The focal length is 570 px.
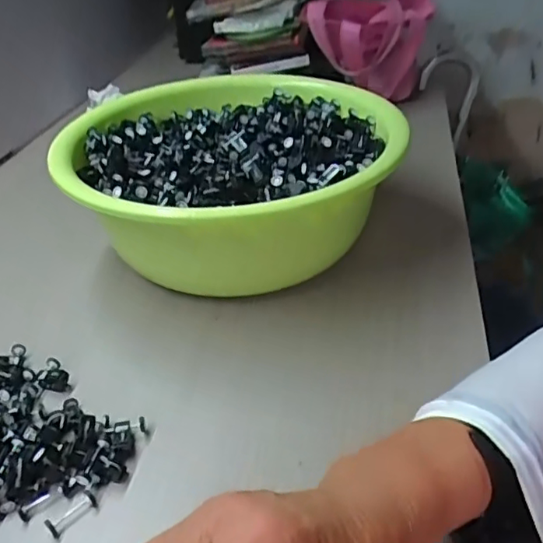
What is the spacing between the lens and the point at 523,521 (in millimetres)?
281

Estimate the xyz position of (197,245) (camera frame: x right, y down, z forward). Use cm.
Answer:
(-5.6, -2.0, 43.1)

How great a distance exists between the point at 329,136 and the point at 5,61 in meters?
0.643

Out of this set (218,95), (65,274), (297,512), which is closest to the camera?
(297,512)

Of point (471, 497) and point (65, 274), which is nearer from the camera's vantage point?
point (471, 497)

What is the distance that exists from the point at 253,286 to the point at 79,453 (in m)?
0.198

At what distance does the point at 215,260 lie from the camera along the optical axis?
451 millimetres

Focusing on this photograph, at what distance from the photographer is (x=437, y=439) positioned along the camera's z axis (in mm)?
282

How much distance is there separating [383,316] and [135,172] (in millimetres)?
268

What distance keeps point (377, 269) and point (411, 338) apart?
79mm

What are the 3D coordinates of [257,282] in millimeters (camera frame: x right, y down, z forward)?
(-12, 9, 492)

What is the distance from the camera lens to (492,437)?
28.1 centimetres

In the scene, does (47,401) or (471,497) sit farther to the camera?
(47,401)

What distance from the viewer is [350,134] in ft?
1.842

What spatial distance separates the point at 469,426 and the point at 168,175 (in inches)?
12.68

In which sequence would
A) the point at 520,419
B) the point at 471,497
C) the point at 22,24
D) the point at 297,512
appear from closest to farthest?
the point at 297,512
the point at 471,497
the point at 520,419
the point at 22,24

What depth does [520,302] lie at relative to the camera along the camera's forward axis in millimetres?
1133

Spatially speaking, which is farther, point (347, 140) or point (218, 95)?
point (218, 95)

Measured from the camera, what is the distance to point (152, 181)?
47.2 cm

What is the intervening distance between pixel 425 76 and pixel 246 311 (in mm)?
815

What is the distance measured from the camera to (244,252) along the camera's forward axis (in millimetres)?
449

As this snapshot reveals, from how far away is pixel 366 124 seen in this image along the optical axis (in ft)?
1.925

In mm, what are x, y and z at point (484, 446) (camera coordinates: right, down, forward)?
(105, 87, 281)
